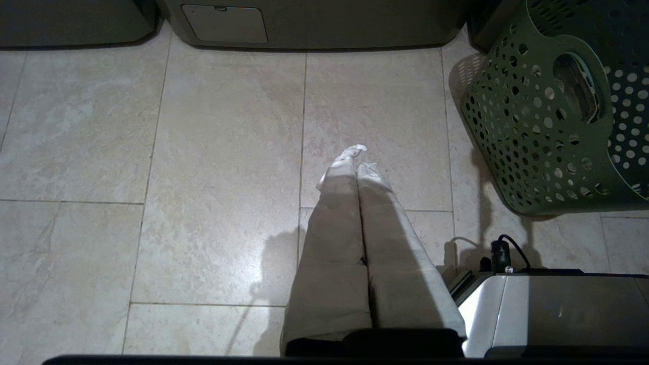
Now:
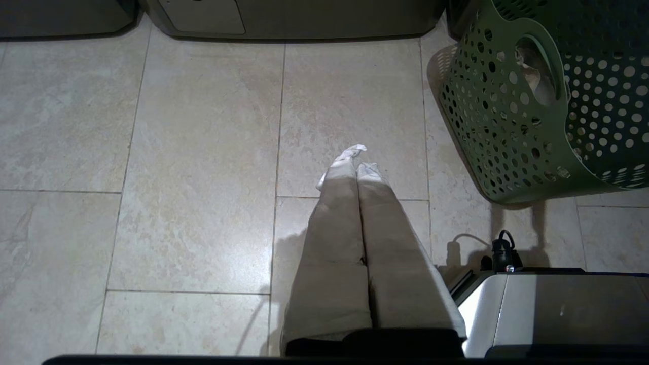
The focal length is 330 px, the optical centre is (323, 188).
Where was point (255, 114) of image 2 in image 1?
[277, 124]
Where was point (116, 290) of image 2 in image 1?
[140, 302]
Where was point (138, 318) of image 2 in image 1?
[163, 331]
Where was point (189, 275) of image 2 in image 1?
[214, 287]
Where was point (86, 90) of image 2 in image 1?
[107, 100]
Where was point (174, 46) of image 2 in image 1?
[195, 55]
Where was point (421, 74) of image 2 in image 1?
[442, 84]
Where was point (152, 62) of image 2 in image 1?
[173, 71]
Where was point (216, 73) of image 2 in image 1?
[238, 83]
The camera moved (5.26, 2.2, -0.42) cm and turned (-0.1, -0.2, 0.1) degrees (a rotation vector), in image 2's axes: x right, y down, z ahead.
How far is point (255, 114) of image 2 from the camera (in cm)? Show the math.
Same point in image 1: (277, 124)
Lens distortion: small
Corrected for the turn = (277, 124) rotated by (0.1, 0.2, -0.1) degrees = (278, 124)
Disparity in x = 278 - 255 = 23 px
Pixels from centre = 278 - 323 = -45 px
Depth = (focal length · move right - pixels from centre · move ahead) / disparity = (330 · 5.26 - (-45) · (-0.42)) / 23 = (1735.8 - 18.9) / 23 = 1716.9 / 23 = 74.6 cm
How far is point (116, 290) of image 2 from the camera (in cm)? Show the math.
Same point in image 1: (140, 302)
Lens distortion: small
Corrected for the turn = (140, 302) rotated by (0.1, 0.2, -0.1) degrees = (142, 301)
Disparity in x = 142 - 116 = 26 px
Pixels from centre = 142 - 323 = -181 px
Depth = (focal length · move right - pixels from centre · move ahead) / disparity = (330 · 5.26 - (-181) · (-0.42)) / 26 = (1735.8 - 76.02) / 26 = 1659.78 / 26 = 63.8 cm
